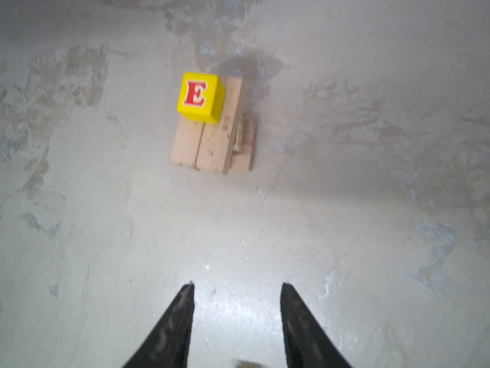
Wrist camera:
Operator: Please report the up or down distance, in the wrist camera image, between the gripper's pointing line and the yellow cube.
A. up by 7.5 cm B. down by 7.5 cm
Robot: A.
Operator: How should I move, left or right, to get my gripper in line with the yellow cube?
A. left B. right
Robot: A.
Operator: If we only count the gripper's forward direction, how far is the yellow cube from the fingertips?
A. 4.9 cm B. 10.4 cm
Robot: B.
